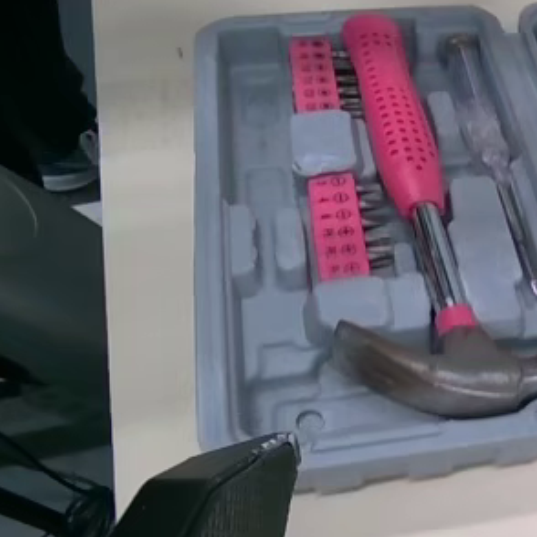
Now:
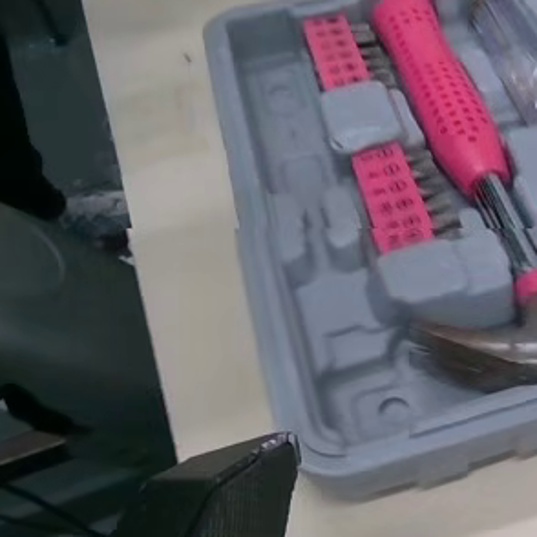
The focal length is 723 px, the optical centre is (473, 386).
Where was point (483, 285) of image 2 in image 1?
[403, 324]
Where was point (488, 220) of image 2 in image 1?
[421, 261]
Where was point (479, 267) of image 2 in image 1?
[402, 307]
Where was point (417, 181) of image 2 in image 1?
[361, 212]
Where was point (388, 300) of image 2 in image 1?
[318, 324]
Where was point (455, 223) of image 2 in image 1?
[389, 257]
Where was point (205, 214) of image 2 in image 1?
[170, 213]
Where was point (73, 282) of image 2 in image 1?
[45, 241]
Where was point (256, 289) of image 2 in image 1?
[202, 296]
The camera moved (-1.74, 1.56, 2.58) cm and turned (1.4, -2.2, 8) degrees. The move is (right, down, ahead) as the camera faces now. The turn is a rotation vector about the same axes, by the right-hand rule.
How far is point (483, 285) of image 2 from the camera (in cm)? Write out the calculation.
Same point in image 1: (403, 324)
Lens distortion: small
Without the rotation = (403, 324) rotated by (-1.4, 2.2, -8) degrees = (424, 350)
Disparity in y = 350 - 285 = 65 px
Pixels from centre = 350 - 386 = -36 px
Depth = (focal length * move down - pixels from centre * move ahead) / disparity = (723 * 1.56 - (-36) * 2.58) / 65 = (1127.88 - (-92.88)) / 65 = 1220.76 / 65 = 18.8 cm
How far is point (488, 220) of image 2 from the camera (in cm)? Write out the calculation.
Same point in image 1: (421, 261)
Lens distortion: small
Without the rotation = (421, 261) rotated by (-1.4, 2.2, -8) degrees = (433, 286)
Disparity in y = 286 - 220 = 66 px
Pixels from centre = 286 - 386 = -100 px
Depth = (focal length * move down - pixels from centre * move ahead) / disparity = (723 * 1.56 - (-100) * 2.58) / 66 = (1127.88 - (-258)) / 66 = 1385.88 / 66 = 21.0 cm
